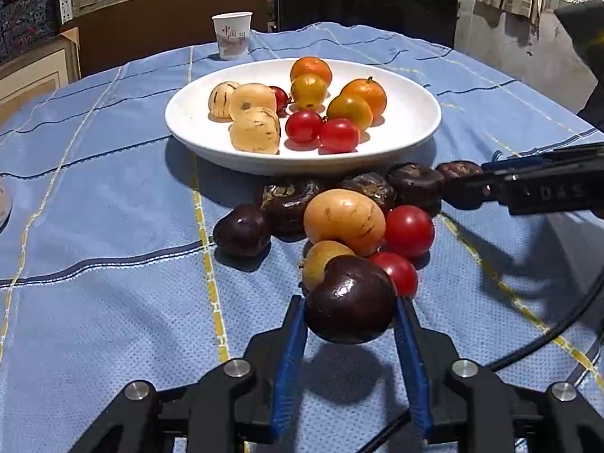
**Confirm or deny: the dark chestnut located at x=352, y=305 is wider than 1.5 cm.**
Yep

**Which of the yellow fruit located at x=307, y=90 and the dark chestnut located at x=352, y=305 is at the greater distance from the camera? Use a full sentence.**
Seen from the camera, of the yellow fruit located at x=307, y=90 and the dark chestnut located at x=352, y=305 the further one is the yellow fruit.

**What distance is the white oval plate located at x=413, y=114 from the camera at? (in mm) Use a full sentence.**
The depth of the white oval plate located at x=413, y=114 is 318 mm.

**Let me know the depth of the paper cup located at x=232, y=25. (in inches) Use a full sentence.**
The estimated depth of the paper cup located at x=232, y=25 from the camera is 18.8 in.

